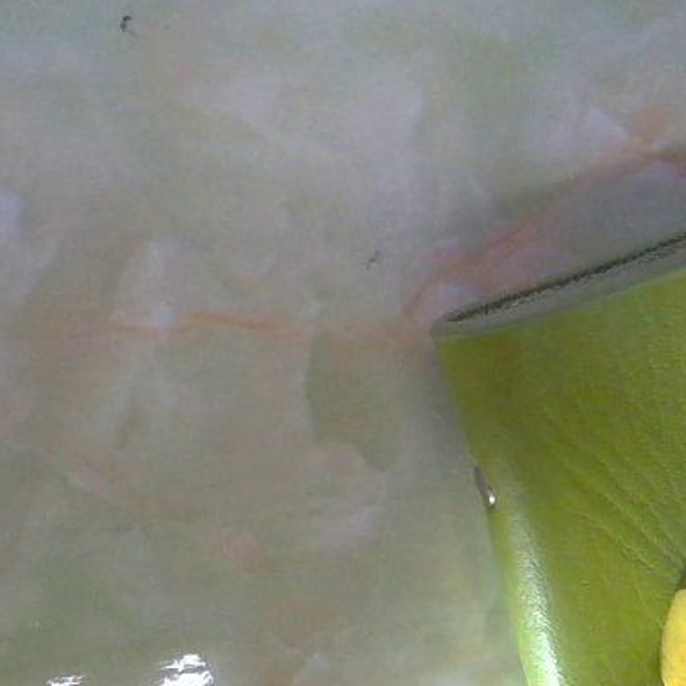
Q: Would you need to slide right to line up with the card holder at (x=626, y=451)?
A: Yes
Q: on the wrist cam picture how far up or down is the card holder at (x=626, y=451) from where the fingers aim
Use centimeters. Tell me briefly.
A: About 2.0 cm up.
